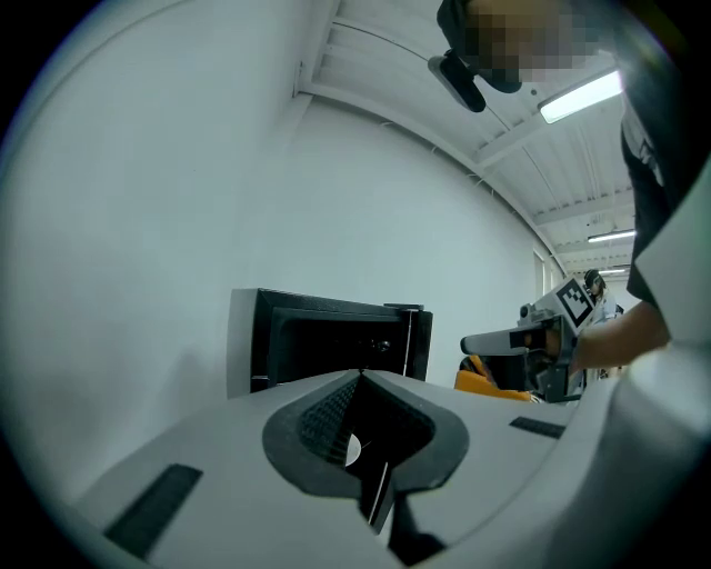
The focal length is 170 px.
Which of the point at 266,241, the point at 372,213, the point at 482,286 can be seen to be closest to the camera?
the point at 266,241

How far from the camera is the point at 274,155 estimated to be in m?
0.890

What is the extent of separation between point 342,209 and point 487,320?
1.796 meters

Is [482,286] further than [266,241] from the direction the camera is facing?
Yes

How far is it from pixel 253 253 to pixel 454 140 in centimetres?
218.3

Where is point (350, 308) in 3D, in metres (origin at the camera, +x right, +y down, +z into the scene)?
(-0.013, 0.039, 0.277)

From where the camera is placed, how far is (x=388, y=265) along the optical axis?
114.5cm

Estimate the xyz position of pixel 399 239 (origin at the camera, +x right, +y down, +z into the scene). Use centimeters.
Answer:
(30.2, -33.4, 118.8)

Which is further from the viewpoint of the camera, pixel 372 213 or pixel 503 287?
pixel 503 287

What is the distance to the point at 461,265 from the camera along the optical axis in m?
1.411

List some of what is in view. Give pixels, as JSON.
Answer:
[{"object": "fridge", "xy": [323, 339]}]

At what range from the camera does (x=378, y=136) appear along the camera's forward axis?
1.194 metres

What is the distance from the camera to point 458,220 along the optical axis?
1437 millimetres

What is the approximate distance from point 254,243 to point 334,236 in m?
0.477

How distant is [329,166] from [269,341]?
124.6 cm

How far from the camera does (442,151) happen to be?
4.748ft

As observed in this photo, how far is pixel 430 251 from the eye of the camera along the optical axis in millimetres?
1287

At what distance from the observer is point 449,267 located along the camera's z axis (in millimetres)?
1353
